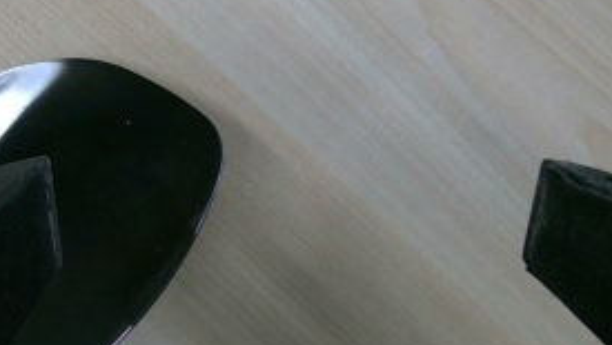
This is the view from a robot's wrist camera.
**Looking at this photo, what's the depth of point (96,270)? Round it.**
Approx. 0.13 meters.

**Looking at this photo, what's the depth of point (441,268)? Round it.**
Approx. 0.15 meters.

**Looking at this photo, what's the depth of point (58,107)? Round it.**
Approx. 0.13 meters.

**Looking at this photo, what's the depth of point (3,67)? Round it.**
Approx. 0.13 meters.

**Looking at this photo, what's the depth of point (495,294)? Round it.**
Approx. 0.16 meters.

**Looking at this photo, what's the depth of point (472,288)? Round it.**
Approx. 0.16 meters.

